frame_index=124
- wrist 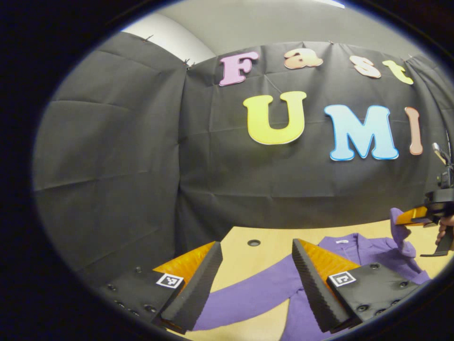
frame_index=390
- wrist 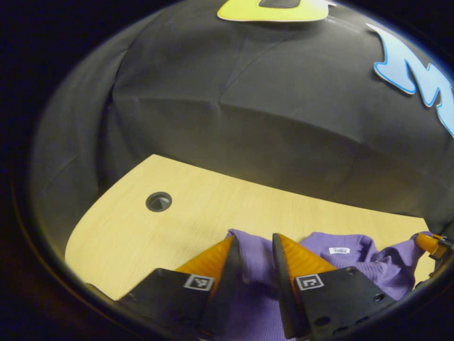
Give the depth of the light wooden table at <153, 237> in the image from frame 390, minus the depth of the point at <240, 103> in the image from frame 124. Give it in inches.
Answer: -26.2
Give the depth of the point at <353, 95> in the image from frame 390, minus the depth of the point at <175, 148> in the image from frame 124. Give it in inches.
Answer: -37.8
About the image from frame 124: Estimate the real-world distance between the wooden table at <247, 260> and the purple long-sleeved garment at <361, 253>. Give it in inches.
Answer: 18.1
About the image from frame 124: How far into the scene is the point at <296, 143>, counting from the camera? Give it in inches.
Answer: 28.3
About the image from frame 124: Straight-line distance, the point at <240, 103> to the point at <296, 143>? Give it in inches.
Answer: 18.3
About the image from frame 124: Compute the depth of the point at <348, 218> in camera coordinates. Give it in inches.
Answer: 22.4
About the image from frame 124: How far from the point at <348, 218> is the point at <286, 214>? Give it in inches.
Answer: 14.2
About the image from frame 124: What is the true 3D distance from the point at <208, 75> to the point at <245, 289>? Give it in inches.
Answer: 59.4
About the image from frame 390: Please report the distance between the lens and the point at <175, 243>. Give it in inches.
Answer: 8.6
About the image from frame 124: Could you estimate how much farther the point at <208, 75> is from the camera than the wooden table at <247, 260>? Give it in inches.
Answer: 21.0
